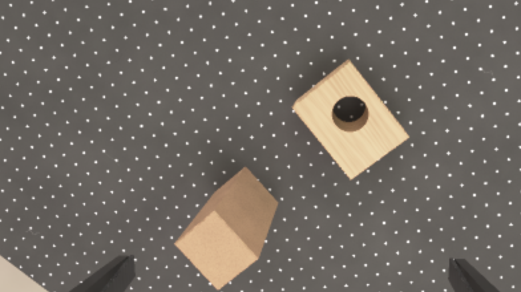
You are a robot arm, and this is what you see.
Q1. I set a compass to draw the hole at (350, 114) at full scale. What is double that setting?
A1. 24 millimeters

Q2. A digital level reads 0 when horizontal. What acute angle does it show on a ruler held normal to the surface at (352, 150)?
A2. 90°

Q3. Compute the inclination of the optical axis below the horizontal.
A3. 72°

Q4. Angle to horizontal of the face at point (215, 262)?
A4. 0°

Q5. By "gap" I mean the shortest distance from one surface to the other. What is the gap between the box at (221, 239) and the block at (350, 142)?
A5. 61 millimeters

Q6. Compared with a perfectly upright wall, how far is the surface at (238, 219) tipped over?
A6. 0°

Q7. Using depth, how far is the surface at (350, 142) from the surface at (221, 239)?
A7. 100 millimeters

